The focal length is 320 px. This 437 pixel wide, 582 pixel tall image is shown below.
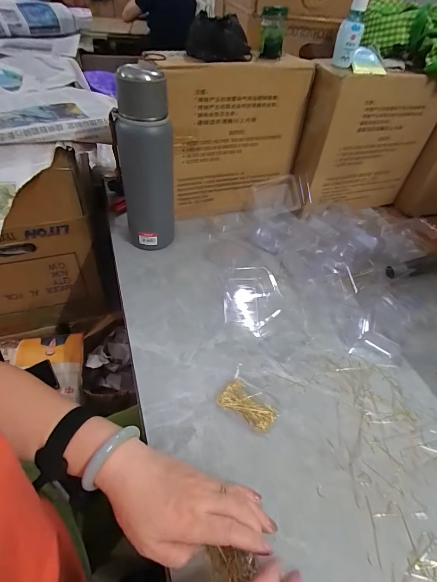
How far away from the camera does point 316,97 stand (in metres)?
0.564

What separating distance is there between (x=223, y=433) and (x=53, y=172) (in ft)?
1.750

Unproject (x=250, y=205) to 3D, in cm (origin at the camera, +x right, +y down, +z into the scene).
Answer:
(7.0, -18.8, 70.3)

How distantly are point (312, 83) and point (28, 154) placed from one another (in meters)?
0.500

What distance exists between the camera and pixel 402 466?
0.361 m

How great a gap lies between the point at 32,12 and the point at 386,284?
61.09 inches

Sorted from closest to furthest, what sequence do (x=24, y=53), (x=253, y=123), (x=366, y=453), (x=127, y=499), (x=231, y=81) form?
(x=127, y=499) < (x=366, y=453) < (x=231, y=81) < (x=253, y=123) < (x=24, y=53)

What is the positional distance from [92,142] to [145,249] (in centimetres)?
20.8

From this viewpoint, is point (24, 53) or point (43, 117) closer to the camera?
point (43, 117)

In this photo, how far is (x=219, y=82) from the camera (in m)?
0.518

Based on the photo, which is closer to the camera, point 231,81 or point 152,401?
point 152,401

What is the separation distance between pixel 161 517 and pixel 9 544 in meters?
0.117

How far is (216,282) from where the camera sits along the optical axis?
0.543 metres

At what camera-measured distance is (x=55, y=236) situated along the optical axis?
67.8cm

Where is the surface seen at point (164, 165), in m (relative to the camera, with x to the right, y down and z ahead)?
(-0.084, -0.197, 0.501)

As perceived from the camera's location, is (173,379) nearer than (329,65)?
Yes

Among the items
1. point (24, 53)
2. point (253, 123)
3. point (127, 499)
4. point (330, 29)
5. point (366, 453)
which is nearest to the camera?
point (127, 499)

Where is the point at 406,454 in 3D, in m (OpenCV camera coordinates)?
(0.219, 0.191, 0.372)

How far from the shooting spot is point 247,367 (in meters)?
0.432

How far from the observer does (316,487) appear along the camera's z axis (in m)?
0.339

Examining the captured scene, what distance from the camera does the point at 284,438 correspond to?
37.1cm

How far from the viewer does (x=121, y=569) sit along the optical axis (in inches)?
32.90

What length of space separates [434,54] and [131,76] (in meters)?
0.526
